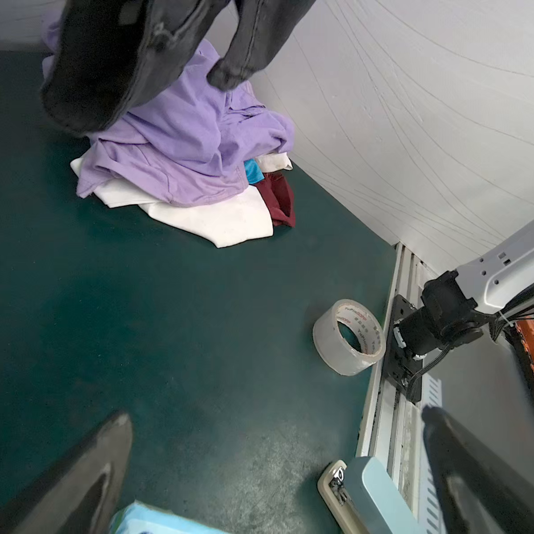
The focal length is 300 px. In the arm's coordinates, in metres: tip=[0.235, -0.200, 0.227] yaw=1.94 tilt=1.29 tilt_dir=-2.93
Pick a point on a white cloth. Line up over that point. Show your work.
White cloth: at (229, 221)
Going straight down, the gripper lands at: (154, 509)
Error right in the picture ≈ 0.029 m
Error up in the picture ≈ 0.336 m
Picture right, in the arm's axes = (cos(yaw), sin(yaw)) = (cos(1.94), sin(1.94)) = (-0.361, 0.933)
Picture up, in the arm's axes = (-sin(yaw), cos(yaw)) = (-0.933, -0.361)
Move = error right · picture right + error up · picture up = 0.029 · (-0.361, 0.933) + 0.336 · (-0.933, -0.361) = (-0.324, -0.094) m
New position = tip + move = (0.235, -0.200) + (-0.324, -0.094) = (-0.089, -0.294) m
Distance to move = √((-0.324)² + (-0.094)²) = 0.337 m
Already lined up (within 0.02 m)? 0.337 ≥ 0.02, so no
